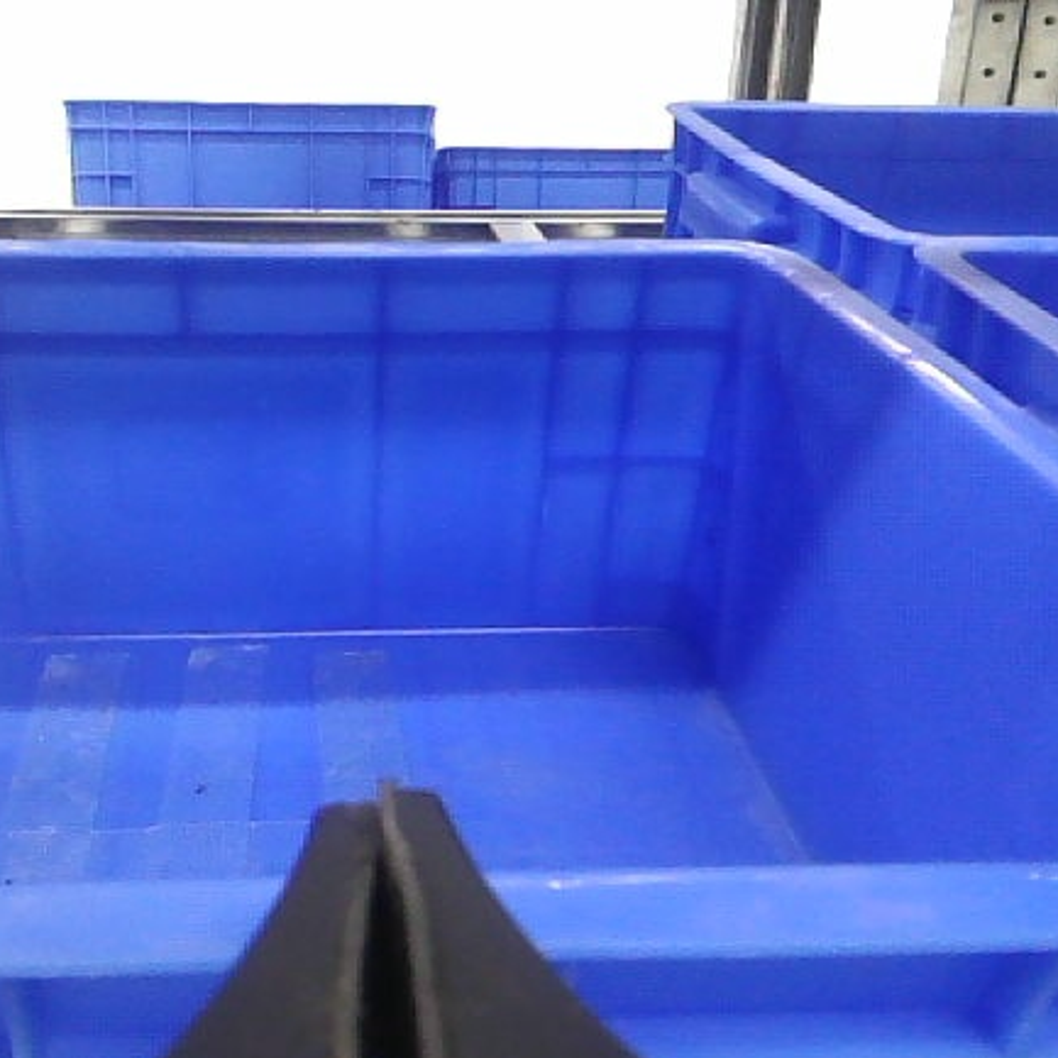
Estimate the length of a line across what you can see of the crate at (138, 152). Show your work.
Real size ~ 43.1 cm
Edge pixels: (71, 153), (430, 158)
Size in pixels = sqrt((430 - 71)**2 + (158 - 153)**2) = 359 px
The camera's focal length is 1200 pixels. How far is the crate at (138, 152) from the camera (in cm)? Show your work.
Distance from the camera = focal length * real size / size in pixels = 1200 * 43.1 / 359 = 144.1 cm
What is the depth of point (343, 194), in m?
1.476
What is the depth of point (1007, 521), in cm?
28.5
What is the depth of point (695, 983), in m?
0.160
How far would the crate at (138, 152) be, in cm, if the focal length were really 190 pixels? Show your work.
Distance from the camera = focal length * real size / size in pixels = 190 * 43.1 / 359 = 22.8 cm
